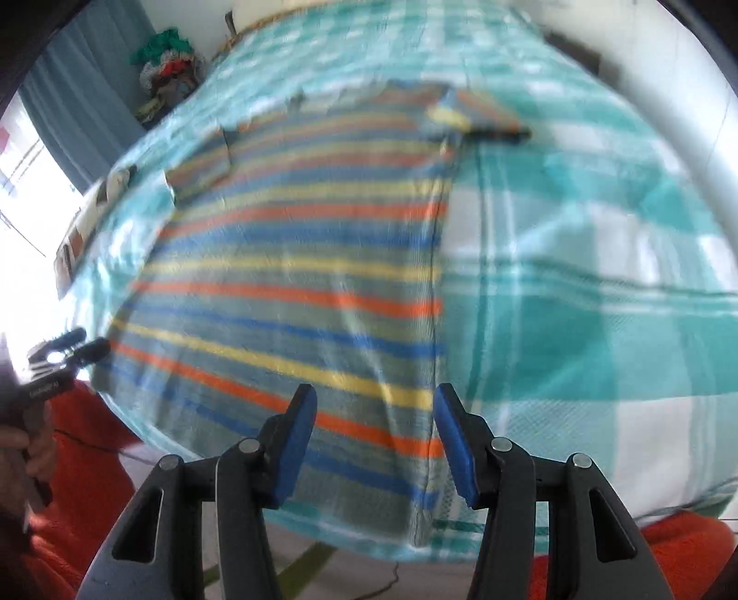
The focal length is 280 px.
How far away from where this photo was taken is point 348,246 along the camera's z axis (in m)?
0.205

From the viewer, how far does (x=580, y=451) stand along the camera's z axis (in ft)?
0.370

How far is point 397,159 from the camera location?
0.241 metres

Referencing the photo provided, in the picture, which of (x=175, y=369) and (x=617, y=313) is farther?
(x=175, y=369)

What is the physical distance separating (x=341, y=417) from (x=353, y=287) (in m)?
0.084

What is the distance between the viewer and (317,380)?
0.547ft

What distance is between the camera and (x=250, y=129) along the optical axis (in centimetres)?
37.1

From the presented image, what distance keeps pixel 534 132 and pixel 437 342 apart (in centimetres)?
28.0

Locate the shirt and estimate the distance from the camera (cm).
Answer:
(295, 286), 19.9 cm

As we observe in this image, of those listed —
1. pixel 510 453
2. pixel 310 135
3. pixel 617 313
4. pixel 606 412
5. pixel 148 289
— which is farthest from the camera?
pixel 310 135

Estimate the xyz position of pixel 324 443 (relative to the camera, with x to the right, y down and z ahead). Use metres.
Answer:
(-0.028, 0.072, 0.150)

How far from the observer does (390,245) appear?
197 millimetres

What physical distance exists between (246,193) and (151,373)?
21.1 centimetres

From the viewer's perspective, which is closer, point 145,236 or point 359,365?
point 359,365

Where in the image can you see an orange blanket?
[79,485]

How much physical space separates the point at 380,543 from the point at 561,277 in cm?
20.4

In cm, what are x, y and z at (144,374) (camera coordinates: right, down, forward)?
(-21.3, 5.3, 19.7)

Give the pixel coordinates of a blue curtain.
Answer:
[88, 93]

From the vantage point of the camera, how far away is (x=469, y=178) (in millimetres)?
216

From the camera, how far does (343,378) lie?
16.4 cm
